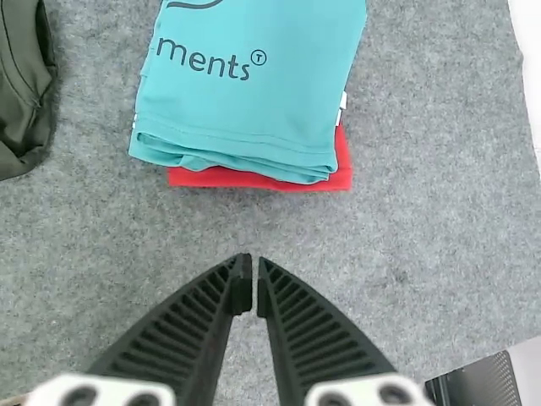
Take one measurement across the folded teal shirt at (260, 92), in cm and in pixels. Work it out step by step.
Actual size: about 14.7 cm
Opposite edges: (139, 89), (345, 95)
Size in the image = sqrt((345 - 139)^2 + (95 - 89)^2) = 206 px
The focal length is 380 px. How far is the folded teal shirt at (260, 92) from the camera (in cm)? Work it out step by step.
Depth = focal length * actual size / size in the image = 380 * 14.7 / 206 = 27.1 cm
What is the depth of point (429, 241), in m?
0.364
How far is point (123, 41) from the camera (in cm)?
28.5
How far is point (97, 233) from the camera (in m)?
0.276
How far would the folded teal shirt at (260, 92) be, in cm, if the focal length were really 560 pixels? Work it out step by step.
Depth = focal length * actual size / size in the image = 560 * 14.7 / 206 = 40.0 cm
